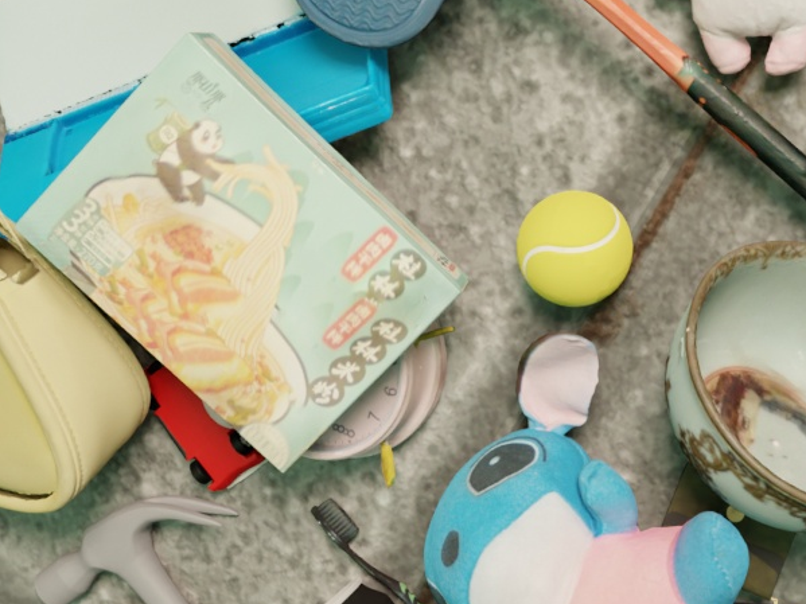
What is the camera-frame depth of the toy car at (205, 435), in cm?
75.2
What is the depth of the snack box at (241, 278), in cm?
65.8
